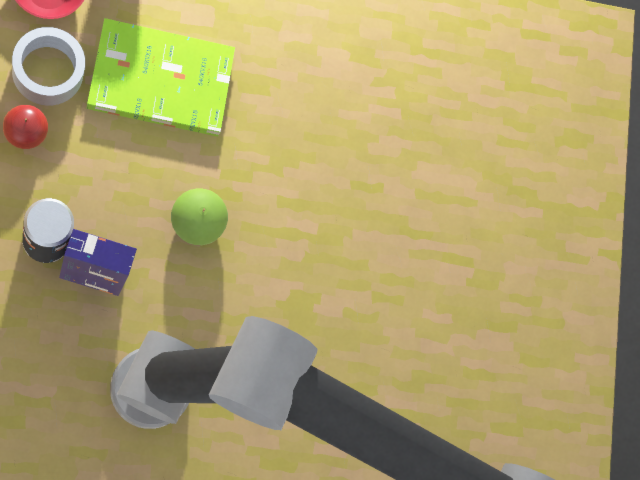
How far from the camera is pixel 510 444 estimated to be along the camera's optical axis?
80.16 inches

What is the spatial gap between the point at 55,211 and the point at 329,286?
0.426 m

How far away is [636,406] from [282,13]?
1.226 meters

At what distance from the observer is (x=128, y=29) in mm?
2011

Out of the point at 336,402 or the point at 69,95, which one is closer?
the point at 336,402

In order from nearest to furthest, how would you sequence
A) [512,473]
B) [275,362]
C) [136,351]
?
[275,362], [512,473], [136,351]

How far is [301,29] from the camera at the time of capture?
209.6cm

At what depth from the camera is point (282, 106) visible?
206.4cm

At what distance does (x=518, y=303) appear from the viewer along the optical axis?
208.4cm

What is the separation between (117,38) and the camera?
200.4 centimetres

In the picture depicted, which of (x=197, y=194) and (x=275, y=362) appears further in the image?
(x=197, y=194)

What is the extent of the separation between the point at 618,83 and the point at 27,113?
36.61 inches

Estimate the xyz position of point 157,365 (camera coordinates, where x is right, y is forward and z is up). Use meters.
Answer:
(-0.202, 1.711, -0.156)

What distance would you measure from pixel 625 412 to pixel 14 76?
148.5 cm

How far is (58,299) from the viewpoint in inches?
76.06

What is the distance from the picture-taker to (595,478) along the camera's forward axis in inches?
80.90

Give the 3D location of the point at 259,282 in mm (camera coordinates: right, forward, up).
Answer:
(-88, 2001, -62)
